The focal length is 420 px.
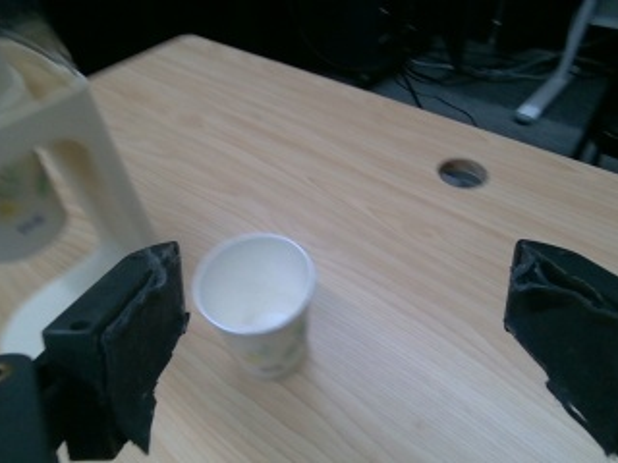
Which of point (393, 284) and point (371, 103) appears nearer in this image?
point (393, 284)

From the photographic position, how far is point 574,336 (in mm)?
75

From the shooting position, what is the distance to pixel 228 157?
0.473 meters

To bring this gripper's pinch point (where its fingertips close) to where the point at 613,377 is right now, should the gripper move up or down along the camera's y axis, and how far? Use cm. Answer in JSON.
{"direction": "down", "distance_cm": 1.7}

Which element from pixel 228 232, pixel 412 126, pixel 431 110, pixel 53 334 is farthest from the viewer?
pixel 431 110

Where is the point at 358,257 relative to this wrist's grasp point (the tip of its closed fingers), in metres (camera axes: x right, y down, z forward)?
(0.034, 0.016, 0.249)

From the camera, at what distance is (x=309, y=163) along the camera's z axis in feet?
1.497

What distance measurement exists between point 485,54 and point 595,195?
1.868 metres

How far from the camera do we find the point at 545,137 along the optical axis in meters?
1.534

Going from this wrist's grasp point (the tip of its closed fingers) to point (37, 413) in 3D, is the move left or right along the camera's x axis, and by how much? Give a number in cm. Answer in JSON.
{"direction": "left", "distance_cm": 4.2}

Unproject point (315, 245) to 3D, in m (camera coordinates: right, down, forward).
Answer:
(0.006, 0.013, 0.373)

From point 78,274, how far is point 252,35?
1.486 meters

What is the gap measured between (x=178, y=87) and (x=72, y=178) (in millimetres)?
353

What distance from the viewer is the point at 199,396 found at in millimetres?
285

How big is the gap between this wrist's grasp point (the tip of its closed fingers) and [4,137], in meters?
0.170

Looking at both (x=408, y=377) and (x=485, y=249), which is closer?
(x=408, y=377)

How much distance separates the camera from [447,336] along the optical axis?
305mm

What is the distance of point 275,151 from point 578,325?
424mm

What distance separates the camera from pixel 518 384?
0.278m

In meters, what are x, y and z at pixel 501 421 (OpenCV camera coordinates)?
(0.121, 0.120, 0.263)

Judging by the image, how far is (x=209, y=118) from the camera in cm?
53.1

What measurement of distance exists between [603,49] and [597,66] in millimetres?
78

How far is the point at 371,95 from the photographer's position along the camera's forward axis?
547 mm

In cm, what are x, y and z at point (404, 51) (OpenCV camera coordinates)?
(43.7, -82.6, 191.3)

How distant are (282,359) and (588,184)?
1.129 ft

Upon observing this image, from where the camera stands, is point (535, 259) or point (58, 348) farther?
point (535, 259)

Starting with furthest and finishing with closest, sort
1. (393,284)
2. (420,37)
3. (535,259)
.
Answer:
(420,37)
(393,284)
(535,259)
